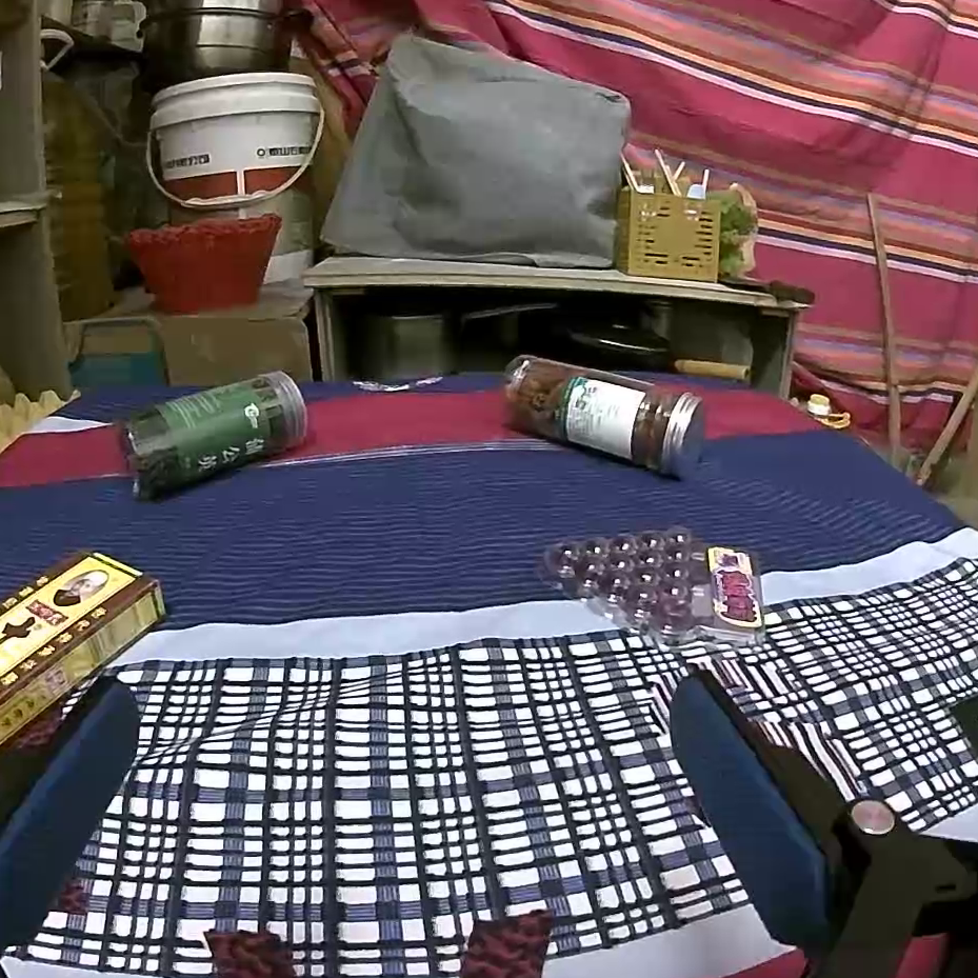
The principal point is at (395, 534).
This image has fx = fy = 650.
### Camera-frame coordinates of the brown jar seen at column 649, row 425 (x forward, y left, z up), in meters?
[0.408, -0.164, 0.050]

